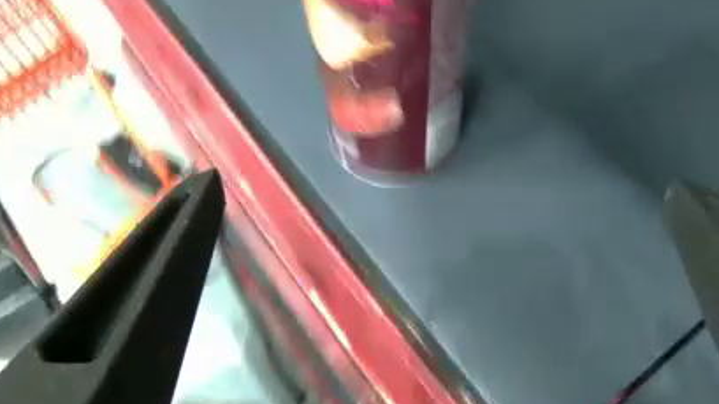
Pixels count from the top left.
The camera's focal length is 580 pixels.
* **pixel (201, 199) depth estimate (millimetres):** 111
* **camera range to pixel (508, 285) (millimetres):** 251
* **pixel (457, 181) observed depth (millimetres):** 281
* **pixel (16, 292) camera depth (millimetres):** 422
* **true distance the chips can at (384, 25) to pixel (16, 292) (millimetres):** 359
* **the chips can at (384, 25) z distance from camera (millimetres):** 190
